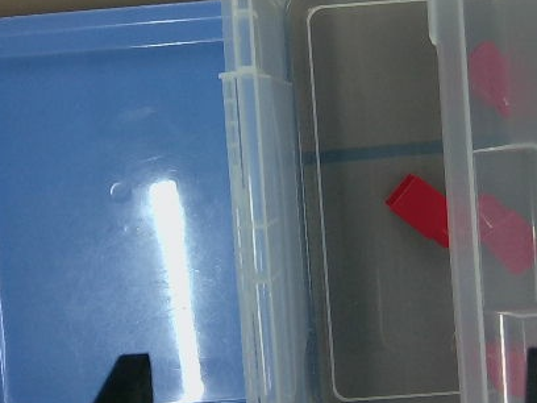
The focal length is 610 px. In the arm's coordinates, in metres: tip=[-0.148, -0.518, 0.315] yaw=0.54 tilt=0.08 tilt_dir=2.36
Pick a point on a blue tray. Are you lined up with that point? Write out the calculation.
Blue tray: pixel (78, 136)
Going straight down, the gripper lands at: (313, 207)
Offset right in the image ≈ -0.184 m
Offset up in the image ≈ 0.059 m
Image right, in the arm's axes = (cos(yaw), sin(yaw)) = (cos(0.54), sin(0.54)) = (0.858, 0.514)
Image up, in the arm's axes = (-sin(yaw), cos(yaw)) = (-0.514, 0.858)
Move = offset right · image right + offset up · image up = -0.184 · (0.858, 0.514) + 0.059 · (-0.514, 0.858) = (-0.188, -0.044) m
Goal = tip + move = (-0.148, -0.518) + (-0.188, -0.044) = (-0.336, -0.562) m
Length of the move = √((-0.188)² + (-0.044)²) = 0.193 m
Lined up (within 0.02 m)? 0.193 ≥ 0.02, so no
